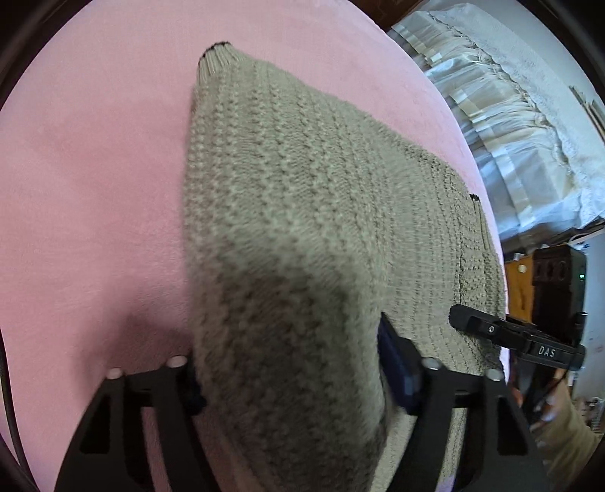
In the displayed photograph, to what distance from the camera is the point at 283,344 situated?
0.071 m

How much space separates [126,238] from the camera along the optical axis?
9.7 centimetres

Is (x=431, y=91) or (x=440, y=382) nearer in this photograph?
(x=440, y=382)

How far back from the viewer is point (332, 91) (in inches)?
8.36

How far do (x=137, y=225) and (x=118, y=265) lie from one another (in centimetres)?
2.4

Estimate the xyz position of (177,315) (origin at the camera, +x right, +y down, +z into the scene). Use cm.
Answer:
(-6.3, 3.0, 10.3)

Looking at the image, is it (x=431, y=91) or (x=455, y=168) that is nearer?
(x=455, y=168)

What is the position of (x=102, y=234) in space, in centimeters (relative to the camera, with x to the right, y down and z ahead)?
(-10.7, -1.2, 9.0)

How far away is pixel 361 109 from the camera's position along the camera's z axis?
0.223 m

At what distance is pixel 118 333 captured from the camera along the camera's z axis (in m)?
0.086

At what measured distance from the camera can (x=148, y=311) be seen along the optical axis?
0.096m

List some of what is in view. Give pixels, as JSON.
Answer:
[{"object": "beige knit sweater", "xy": [303, 189]}]

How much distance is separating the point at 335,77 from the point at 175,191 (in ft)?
0.804

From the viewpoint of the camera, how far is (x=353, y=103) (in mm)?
220

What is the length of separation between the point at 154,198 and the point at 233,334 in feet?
0.303

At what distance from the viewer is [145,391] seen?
0.053 m

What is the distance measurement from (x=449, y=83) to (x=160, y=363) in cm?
129.4

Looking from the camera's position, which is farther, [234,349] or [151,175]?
[151,175]
